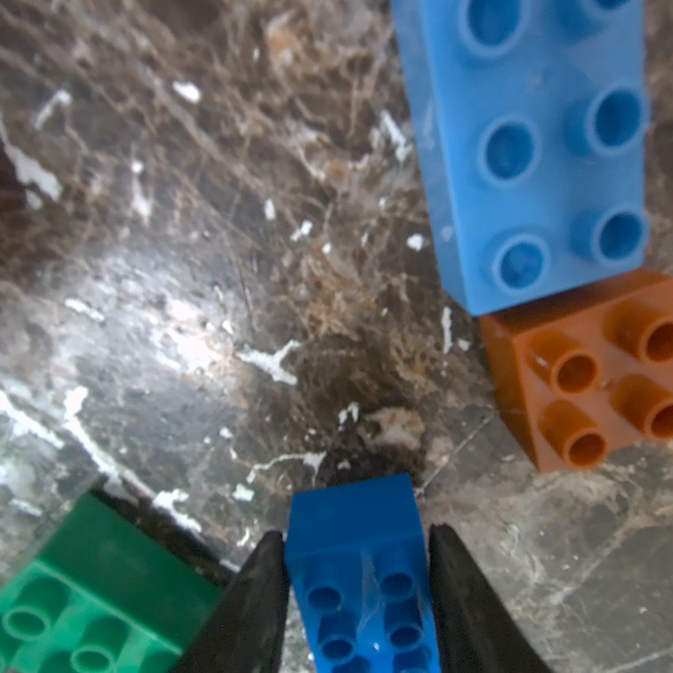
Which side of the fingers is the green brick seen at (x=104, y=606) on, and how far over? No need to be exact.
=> left 2 inches
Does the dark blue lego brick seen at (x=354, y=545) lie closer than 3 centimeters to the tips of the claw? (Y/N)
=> Y
